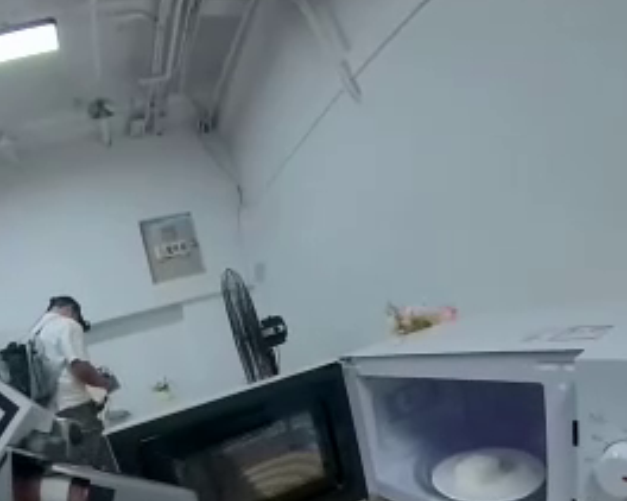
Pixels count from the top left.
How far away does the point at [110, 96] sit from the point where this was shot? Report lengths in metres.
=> 2.57 m
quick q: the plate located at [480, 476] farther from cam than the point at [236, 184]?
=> nope
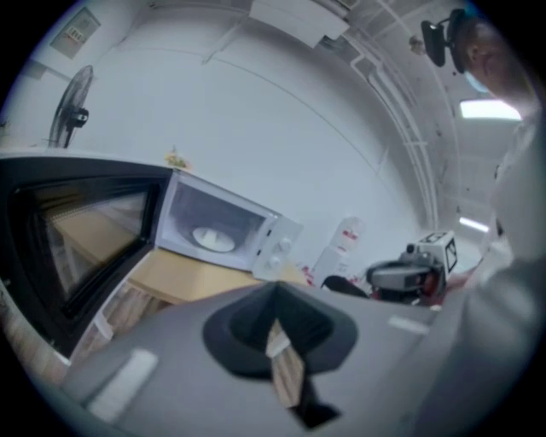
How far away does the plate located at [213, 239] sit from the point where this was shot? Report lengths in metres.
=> 0.41 m
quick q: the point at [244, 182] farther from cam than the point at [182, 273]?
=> yep
